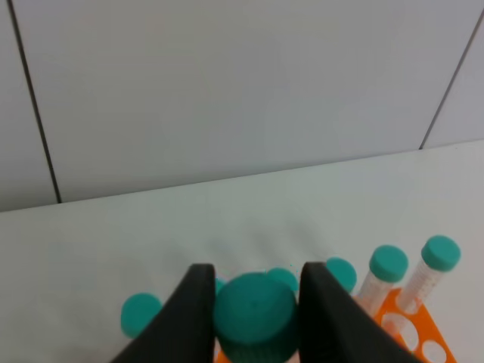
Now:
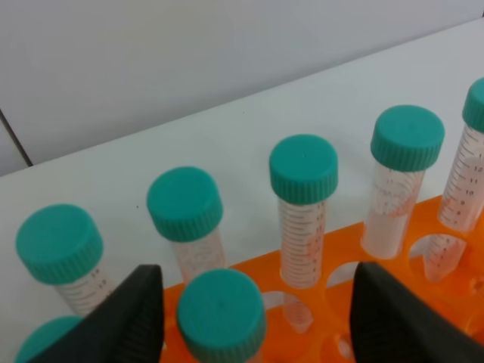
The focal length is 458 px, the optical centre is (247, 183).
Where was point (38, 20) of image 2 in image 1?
[101, 111]
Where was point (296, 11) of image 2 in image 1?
[284, 128]
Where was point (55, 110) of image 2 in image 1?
[93, 167]
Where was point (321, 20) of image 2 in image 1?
[301, 136]
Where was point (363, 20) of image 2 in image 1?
[332, 140]
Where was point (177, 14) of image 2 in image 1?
[199, 119]
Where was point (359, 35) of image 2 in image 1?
[328, 149]
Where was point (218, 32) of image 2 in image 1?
[225, 133]
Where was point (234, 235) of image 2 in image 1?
hidden
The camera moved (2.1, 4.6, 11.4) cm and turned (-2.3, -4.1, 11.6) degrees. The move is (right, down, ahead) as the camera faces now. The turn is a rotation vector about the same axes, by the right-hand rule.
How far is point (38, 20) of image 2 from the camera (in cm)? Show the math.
Same point in image 1: (101, 111)
Lens distortion: small
Corrected for the turn = (101, 111) rotated by (2.3, 4.1, -11.6) degrees = (122, 121)
Shift in y = 121 − 20 = 101 px
Pixels from centre = 121 − 183 = -62 px
Depth = (focal length × move down − pixels from centre × move ahead) / shift = (458 × 4.6 − (-62) × 11.4) / 101 = (2106.8 − (-706.8)) / 101 = 2813.6 / 101 = 27.9 cm
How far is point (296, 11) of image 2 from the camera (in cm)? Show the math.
Same point in image 1: (284, 128)
Lens distortion: small
Corrected for the turn = (284, 128) rotated by (2.3, 4.1, -11.6) degrees = (303, 99)
Shift in y = 99 − 11 = 88 px
Pixels from centre = 99 − 183 = -84 px
Depth = (focal length × move down − pixels from centre × move ahead) / shift = (458 × 4.6 − (-84) × 11.4) / 88 = (2106.8 − (-957.6)) / 88 = 3064.4 / 88 = 34.8 cm
